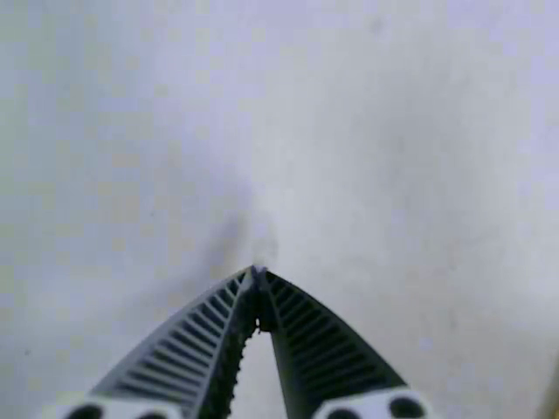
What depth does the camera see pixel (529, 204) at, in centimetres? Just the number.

13.2

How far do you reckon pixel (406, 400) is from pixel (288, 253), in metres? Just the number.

0.063

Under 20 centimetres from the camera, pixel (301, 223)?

yes

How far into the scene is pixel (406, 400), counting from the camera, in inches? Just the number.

3.1

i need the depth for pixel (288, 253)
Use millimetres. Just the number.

133

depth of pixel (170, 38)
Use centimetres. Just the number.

12.7

